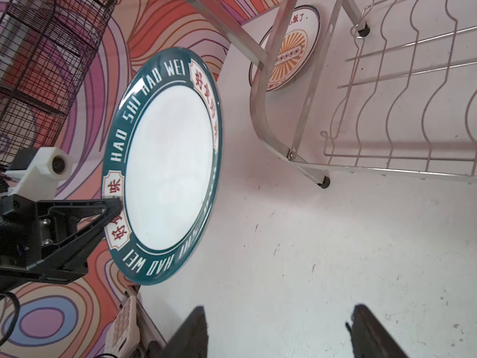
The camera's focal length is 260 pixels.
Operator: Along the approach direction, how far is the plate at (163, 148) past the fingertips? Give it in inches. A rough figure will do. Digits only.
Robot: 7
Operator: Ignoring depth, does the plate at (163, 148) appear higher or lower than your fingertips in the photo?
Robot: higher
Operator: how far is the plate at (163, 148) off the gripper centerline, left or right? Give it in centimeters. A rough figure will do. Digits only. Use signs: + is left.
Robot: +11
